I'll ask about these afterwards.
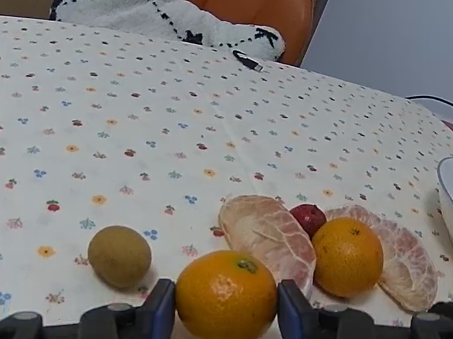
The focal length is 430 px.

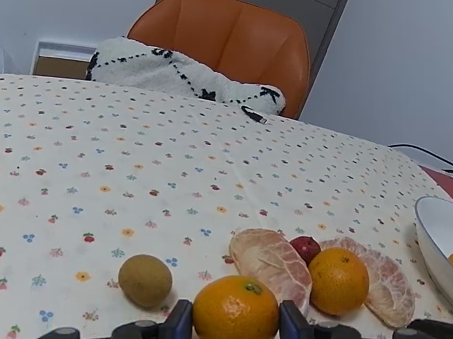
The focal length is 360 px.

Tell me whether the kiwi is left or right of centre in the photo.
Left
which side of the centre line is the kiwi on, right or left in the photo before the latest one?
Left
